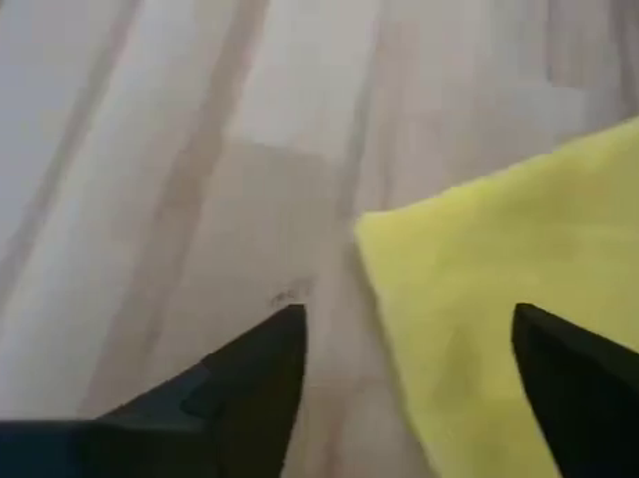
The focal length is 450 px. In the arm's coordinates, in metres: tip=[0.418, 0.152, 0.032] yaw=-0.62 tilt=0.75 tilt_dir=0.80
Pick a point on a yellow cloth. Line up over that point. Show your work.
Yellow cloth: at (589, 234)
Going straight down, the gripper lands at: (389, 350)
Gap right in the image ≈ 0.073 m
Gap up in the image ≈ 0.042 m
Image right, in the arm's axes = (cos(yaw), sin(yaw)) = (cos(-0.62), sin(-0.62)) = (0.814, -0.581)
Image up, in the arm's axes = (-sin(yaw), cos(yaw)) = (0.581, 0.814)
Move = gap right * image right + gap up * image up = 0.073 * (0.814, -0.581) + 0.042 * (0.581, 0.814) = (0.084, -0.008) m
Target = tip + move = (0.418, 0.152) + (0.084, -0.008) = (0.502, 0.144) m
Distance to move = sqrt(0.084^2 + (-0.008)^2) = 0.084 m
Lined up before the move (within 0.02 m)? 0.084 >= 0.02, so no
